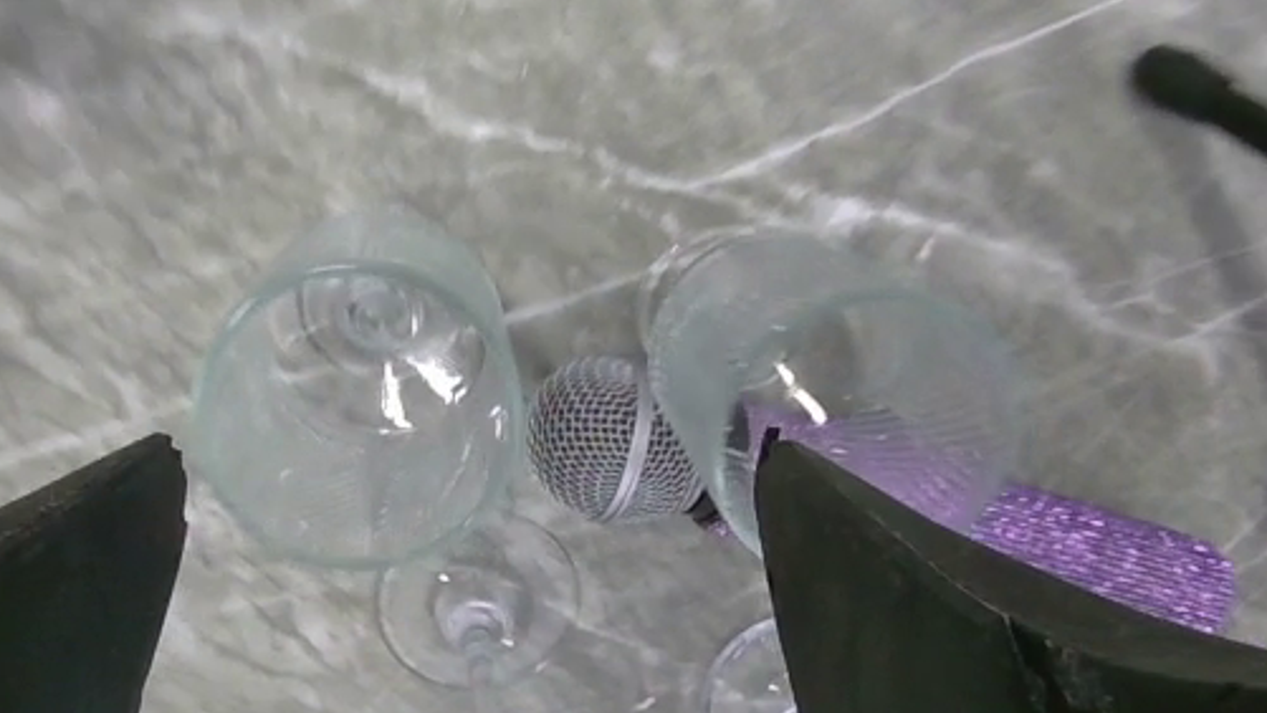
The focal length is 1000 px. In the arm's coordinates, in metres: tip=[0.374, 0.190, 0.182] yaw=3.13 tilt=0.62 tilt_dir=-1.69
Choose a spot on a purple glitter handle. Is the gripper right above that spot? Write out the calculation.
Purple glitter handle: at (1093, 547)
Going straight down, the gripper lands at: (453, 253)
Gap right in the picture ≈ 0.202 m
Gap up in the picture ≈ -0.092 m
Picture right, in the arm's axes = (cos(yaw), sin(yaw)) = (cos(3.13), sin(3.13)) = (-1.000, 0.012)
Picture up, in the arm's axes = (-sin(yaw), cos(yaw)) = (-0.012, -1.000)
Move = gap right · picture right + gap up · picture up = 0.202 · (-1.000, 0.012) + (-0.092) · (-0.012, -1.000) = (-0.201, 0.094) m
New position = tip + move = (0.374, 0.190) + (-0.201, 0.094) = (0.173, 0.284) m
Distance to move = √((-0.201)² + 0.094²) = 0.222 m
Lined up (within 0.02 m)? 0.222 ≥ 0.02, so no
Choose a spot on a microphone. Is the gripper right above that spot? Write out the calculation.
Microphone: at (610, 443)
Going straight down, the gripper lands at: (453, 253)
Gap right in the picture ≈ 0.044 m
Gap up in the picture ≈ -0.046 m
Picture right, in the arm's axes = (cos(yaw), sin(yaw)) = (cos(3.13), sin(3.13)) = (-1.000, 0.012)
Picture up, in the arm's axes = (-sin(yaw), cos(yaw)) = (-0.012, -1.000)
Move = gap right · picture right + gap up · picture up = 0.044 · (-1.000, 0.012) + (-0.046) · (-0.012, -1.000) = (-0.043, 0.047) m
New position = tip + move = (0.374, 0.190) + (-0.043, 0.047) = (0.331, 0.237) m
Distance to move = √((-0.043)² + 0.047²) = 0.064 m
Lined up (within 0.02 m)? 0.064 ≥ 0.02, so no
